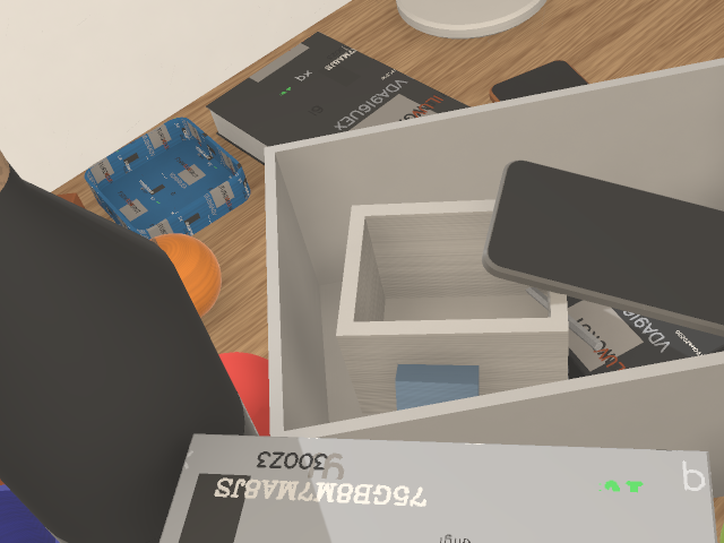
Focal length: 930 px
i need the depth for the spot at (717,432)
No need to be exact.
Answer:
426 mm
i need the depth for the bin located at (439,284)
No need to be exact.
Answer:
542 mm
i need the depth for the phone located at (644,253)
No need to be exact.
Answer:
456 mm
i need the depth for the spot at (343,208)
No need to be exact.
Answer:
569 mm
